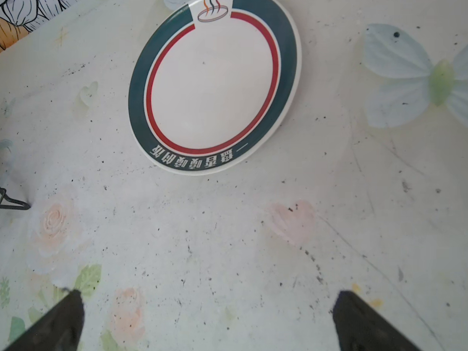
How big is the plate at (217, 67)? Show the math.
True span: about 17.7 cm
Edge pixels: (142, 150), (287, 12)
Span in the image = sqrt((287 - 142)^2 + (150 - 12)^2) = 200 px
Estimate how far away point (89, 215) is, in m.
0.29
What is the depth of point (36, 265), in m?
0.31
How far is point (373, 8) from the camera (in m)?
0.21
